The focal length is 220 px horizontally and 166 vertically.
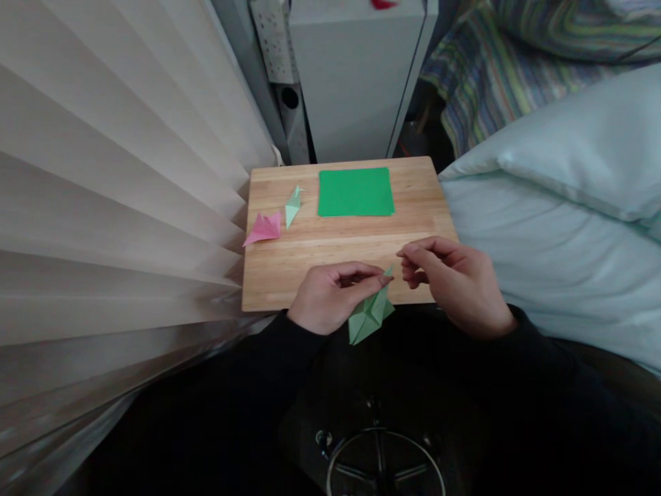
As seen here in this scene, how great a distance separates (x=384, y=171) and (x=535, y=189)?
0.263 meters

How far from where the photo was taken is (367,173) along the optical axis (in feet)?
1.543

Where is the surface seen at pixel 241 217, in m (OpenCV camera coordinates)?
(-0.192, -0.087, 0.476)

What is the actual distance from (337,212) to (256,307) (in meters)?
0.274

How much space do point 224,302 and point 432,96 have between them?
1342 millimetres

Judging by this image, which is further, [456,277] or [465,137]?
[465,137]

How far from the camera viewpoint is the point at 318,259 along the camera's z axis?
0.403 metres

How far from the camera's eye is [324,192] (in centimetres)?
45.8

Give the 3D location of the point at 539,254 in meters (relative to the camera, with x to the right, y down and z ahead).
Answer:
(0.312, 0.012, 0.323)

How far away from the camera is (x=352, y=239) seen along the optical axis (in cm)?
41.5

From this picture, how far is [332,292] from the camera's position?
203mm

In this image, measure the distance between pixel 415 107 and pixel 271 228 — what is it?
1.187 m

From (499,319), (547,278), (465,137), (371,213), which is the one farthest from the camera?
(465,137)

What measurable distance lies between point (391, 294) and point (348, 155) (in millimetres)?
621

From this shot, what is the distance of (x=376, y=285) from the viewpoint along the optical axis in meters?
0.214

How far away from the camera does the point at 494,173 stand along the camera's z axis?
15.75 inches

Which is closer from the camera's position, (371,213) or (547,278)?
(547,278)

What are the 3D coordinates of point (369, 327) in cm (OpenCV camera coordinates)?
(4.4, 11.9, 24.4)

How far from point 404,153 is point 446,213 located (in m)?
0.740

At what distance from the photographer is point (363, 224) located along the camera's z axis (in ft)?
1.399

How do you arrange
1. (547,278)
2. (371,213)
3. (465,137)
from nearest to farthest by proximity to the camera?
1. (547,278)
2. (371,213)
3. (465,137)

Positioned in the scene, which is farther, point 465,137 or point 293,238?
point 465,137

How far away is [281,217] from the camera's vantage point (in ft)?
1.455
